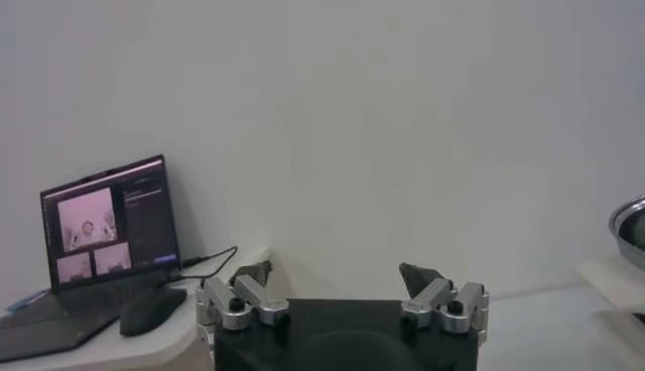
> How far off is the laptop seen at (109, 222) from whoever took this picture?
76 cm
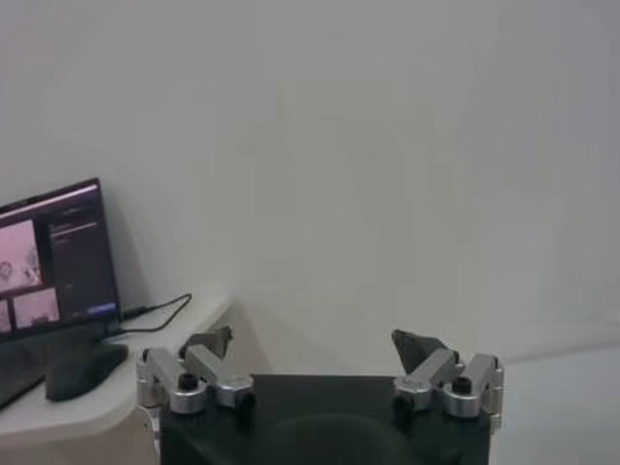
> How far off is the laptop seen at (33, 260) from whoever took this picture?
74 cm
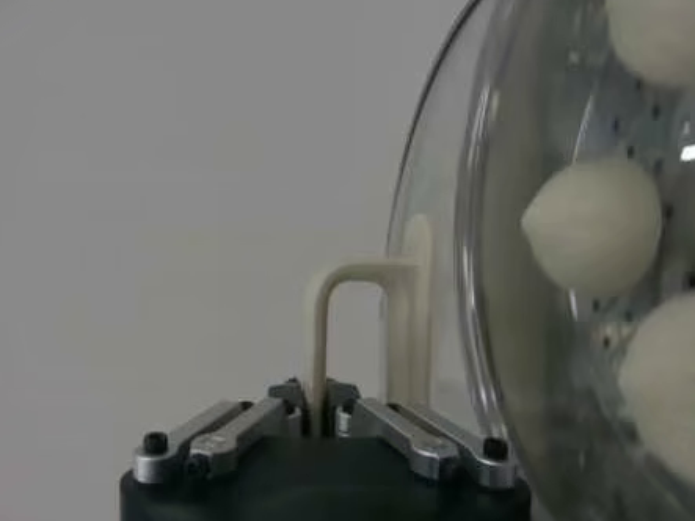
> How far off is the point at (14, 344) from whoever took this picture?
52 cm
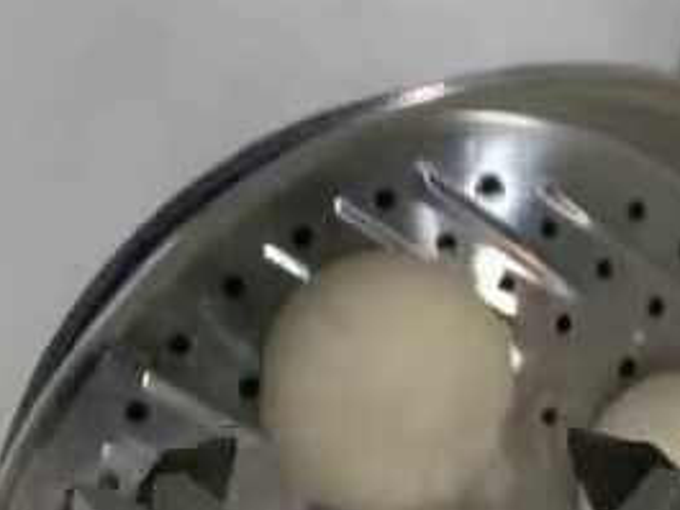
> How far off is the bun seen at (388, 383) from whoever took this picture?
24 cm
